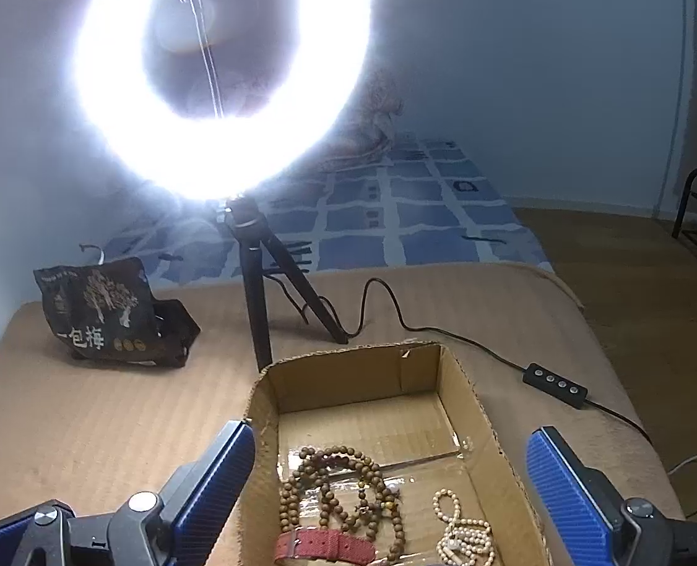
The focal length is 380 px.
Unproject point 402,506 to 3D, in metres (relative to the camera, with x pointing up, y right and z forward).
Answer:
(-0.169, 0.038, 0.251)

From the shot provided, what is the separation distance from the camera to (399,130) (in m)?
1.454

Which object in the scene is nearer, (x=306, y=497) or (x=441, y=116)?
(x=306, y=497)

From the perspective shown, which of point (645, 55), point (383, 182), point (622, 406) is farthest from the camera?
point (645, 55)

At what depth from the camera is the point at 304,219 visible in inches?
31.24

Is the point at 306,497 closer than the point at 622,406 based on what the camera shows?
Yes

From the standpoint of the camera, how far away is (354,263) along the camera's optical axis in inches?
23.69

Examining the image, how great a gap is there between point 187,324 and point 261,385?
0.188 meters

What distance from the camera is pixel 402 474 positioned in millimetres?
276

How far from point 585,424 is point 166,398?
0.437 meters

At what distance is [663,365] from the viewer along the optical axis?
72.4cm

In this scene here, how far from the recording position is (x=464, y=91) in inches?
53.06

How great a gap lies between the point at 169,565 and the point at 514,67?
66.26 inches

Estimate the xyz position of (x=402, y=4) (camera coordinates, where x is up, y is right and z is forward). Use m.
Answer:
(1.086, 0.172, 1.173)

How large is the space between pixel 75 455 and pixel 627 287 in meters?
1.439

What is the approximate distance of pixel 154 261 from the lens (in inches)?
27.43

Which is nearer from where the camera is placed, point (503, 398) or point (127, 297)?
point (503, 398)

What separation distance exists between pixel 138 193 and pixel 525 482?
1.180m

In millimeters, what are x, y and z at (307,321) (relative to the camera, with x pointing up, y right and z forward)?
(-47, -51, 473)

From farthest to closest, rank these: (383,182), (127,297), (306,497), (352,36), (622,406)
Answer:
(383,182), (127,297), (622,406), (306,497), (352,36)

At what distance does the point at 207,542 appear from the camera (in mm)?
70

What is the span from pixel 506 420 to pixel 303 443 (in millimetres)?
186

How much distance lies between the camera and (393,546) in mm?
218
